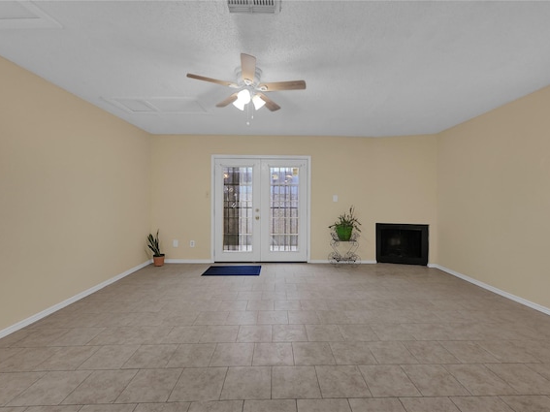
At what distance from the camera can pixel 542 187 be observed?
2946 millimetres

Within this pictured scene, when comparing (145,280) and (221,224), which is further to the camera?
(221,224)

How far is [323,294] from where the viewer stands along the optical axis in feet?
11.8

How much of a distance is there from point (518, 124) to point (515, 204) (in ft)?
3.34

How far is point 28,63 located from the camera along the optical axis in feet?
8.78

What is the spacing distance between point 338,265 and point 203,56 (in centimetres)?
417

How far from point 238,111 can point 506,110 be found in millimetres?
3698

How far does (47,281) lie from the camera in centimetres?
302

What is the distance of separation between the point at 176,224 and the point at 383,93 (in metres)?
4.32

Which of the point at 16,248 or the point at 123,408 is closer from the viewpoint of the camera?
the point at 123,408

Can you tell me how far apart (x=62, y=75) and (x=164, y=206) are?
2835 mm

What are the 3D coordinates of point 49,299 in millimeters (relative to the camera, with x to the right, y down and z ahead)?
(-2513, 1042, 3050)

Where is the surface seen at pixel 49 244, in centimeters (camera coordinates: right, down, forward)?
(-251, 43, 304)

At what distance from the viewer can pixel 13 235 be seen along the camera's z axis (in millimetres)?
2628

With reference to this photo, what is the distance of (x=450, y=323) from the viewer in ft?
8.83

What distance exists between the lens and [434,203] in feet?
16.6

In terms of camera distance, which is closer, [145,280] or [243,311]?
[243,311]

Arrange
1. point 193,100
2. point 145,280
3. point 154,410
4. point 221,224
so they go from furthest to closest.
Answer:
point 221,224 > point 145,280 > point 193,100 > point 154,410

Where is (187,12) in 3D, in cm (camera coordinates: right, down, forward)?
(-62, -138, 190)

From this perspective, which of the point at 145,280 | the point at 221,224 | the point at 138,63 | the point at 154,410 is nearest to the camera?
the point at 154,410

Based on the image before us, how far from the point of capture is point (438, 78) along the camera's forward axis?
276cm

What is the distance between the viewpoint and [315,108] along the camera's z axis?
3722 millimetres

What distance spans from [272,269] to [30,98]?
3948 mm
